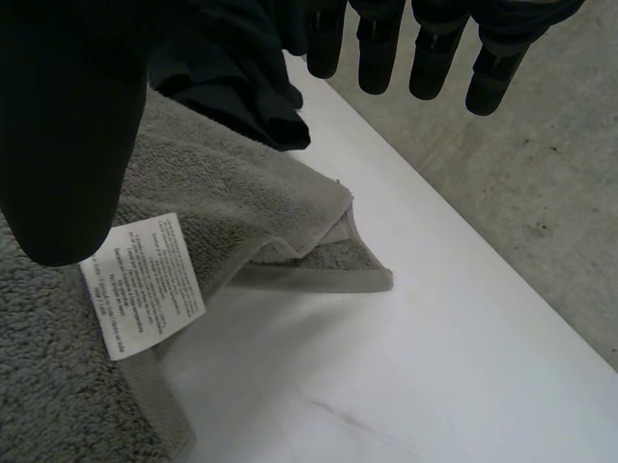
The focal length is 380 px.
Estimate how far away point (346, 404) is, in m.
0.224
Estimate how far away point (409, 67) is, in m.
0.693
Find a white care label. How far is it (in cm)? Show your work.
Pixel: (140, 275)
Endpoints: (123, 226), (161, 341)
Size in pixels = sqrt((161 - 123)^2 + (341 - 226)^2) = 121 px
Actual size: about 4.5 cm
Depth = focal length * actual size / size in pixels = 380 * 4.5 / 121 = 14.1 cm
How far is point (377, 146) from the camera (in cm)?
65.0
